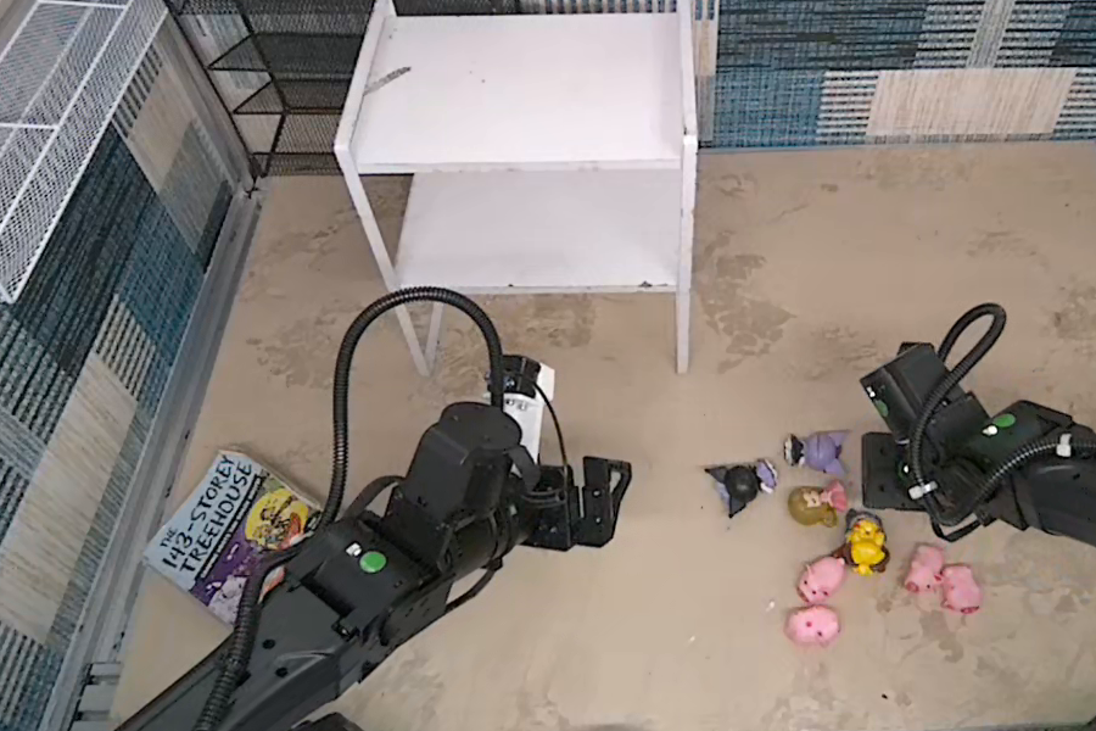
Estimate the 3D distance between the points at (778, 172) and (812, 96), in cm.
10.8
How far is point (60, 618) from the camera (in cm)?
88.2
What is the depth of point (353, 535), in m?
0.58
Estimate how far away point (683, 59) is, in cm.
81.2
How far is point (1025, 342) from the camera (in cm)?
105.5
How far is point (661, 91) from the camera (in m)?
0.81
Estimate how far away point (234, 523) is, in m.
0.89
